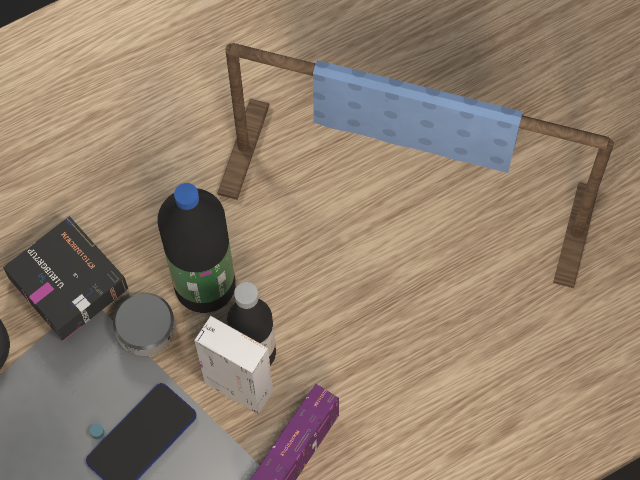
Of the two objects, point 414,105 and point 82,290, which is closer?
point 414,105

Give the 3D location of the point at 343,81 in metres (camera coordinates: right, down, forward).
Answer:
(0.030, -0.204, 2.104)

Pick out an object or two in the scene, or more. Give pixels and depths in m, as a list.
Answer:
- bottle [197, 248]: 2.098 m

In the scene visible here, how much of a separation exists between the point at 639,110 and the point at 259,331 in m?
0.698

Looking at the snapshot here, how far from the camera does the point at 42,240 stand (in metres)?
2.305

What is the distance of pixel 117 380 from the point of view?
227.3 cm

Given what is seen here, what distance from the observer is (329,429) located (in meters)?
2.239

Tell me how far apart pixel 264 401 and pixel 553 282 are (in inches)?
17.52

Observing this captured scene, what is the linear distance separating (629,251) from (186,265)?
0.649 meters

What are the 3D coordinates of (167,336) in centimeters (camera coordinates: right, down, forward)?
(-21.1, 13.4, 226.3)

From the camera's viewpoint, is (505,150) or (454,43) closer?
(505,150)

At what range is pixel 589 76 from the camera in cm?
245.4

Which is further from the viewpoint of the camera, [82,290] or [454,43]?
[454,43]

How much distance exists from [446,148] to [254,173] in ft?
1.116

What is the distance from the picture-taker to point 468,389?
2265mm

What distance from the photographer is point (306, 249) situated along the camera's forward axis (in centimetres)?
234.9

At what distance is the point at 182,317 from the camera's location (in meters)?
2.311

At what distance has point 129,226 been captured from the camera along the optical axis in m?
2.366
